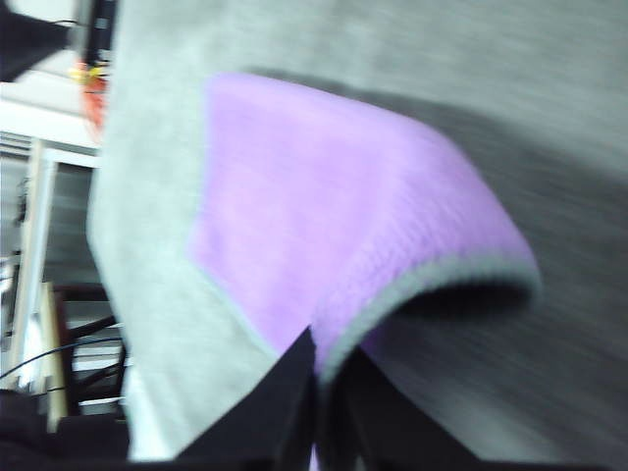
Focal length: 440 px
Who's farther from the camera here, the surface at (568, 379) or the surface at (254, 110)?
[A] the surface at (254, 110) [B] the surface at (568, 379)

[A] the surface at (254, 110)

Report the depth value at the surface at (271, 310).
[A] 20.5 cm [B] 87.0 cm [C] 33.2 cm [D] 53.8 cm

[A] 20.5 cm

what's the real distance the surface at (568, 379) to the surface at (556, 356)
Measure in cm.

0.5 cm.

